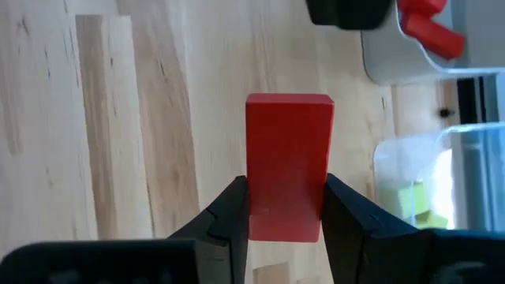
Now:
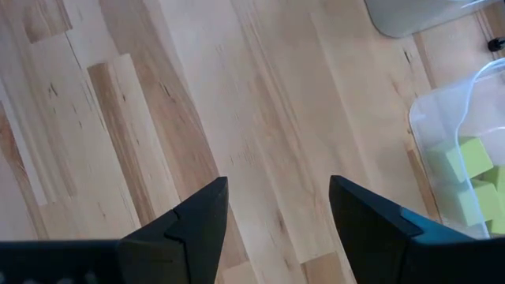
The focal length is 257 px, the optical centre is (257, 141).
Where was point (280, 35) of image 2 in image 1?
[286, 50]
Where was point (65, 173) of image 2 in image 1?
[12, 125]
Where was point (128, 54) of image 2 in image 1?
[128, 17]
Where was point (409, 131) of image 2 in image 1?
[370, 166]
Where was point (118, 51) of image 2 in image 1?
[118, 10]
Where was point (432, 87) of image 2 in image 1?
[396, 134]
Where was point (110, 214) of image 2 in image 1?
[58, 183]
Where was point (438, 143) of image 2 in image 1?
[389, 182]
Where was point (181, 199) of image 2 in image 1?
[148, 186]
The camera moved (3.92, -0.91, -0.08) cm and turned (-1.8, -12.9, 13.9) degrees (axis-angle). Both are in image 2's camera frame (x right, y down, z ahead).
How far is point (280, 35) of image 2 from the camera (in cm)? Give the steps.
Match in image 1: (286, 50)
Lens distortion: small
With the camera's turn undone = (286, 50) rotated by (1.8, 12.9, -13.9) degrees = (322, 25)
Disparity in x = 322 - 280 = 42 px
Pixels from centre = 322 - 257 = 65 px
Depth = (focal length * move right - pixels from centre * move ahead) / disparity = (257 * 3.92 - 65 * (-0.08)) / 42 = (1007.44 - (-5.2)) / 42 = 1012.64 / 42 = 24.1 cm
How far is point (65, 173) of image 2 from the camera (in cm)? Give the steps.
Match in image 1: (12, 125)
Lens distortion: small
With the camera's turn undone = (12, 125) rotated by (1.8, 12.9, -13.9) degrees = (106, 164)
Disparity in x = 106 - 65 = 41 px
Pixels from centre = 106 - 257 = -151 px
Depth = (focal length * move right - pixels from centre * move ahead) / disparity = (257 * 3.92 - (-151) * (-0.08)) / 41 = (1007.44 - 12.08) / 41 = 995.36 / 41 = 24.3 cm
